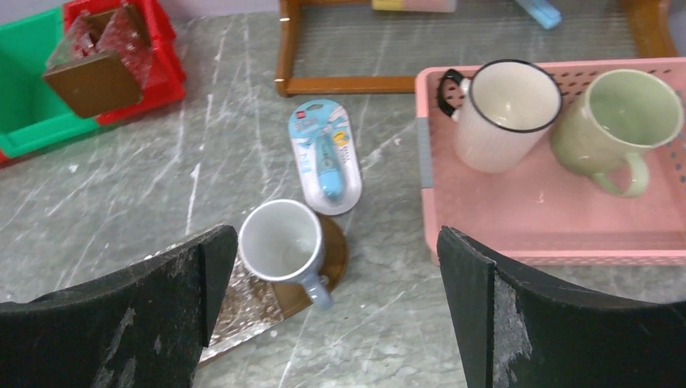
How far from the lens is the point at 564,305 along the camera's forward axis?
0.06 meters

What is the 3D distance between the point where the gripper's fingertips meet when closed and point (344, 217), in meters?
0.26

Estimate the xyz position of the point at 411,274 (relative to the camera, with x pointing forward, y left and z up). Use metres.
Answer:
(0.379, -0.067, -0.089)

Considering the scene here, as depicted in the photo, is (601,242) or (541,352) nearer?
(541,352)

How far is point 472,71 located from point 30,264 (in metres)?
0.57

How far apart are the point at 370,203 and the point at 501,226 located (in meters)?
0.15

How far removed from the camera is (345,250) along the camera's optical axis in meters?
0.37

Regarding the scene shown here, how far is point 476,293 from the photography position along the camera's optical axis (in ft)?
0.34

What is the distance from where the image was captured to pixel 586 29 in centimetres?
48.5

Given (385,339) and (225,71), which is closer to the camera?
(385,339)

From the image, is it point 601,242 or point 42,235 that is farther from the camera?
point 42,235

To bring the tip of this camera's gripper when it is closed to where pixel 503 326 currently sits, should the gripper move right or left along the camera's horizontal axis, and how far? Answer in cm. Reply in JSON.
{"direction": "right", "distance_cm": 4.4}

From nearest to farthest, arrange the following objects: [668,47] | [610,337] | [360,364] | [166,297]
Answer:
[610,337]
[166,297]
[360,364]
[668,47]

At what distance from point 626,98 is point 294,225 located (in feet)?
1.22

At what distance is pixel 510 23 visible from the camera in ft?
1.65

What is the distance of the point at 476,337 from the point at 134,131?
527mm

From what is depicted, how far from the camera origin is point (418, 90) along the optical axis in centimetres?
37.1

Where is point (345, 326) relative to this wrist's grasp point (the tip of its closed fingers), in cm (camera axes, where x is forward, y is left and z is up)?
(21.5, -0.1, -12.0)

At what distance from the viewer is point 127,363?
3.04 inches

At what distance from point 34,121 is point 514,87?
64.9cm

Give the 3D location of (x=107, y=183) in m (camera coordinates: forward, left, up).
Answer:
(0.457, 0.317, 0.011)

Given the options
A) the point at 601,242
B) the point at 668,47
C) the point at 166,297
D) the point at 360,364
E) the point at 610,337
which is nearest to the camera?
the point at 610,337

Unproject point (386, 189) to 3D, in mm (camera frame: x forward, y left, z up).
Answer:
(420, -44, 3)

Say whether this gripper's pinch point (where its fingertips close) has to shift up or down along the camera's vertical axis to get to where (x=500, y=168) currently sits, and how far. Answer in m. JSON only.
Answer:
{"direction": "up", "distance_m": 0.046}

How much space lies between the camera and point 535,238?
379 mm

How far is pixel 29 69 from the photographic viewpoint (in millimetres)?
528

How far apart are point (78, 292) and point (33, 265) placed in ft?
1.56
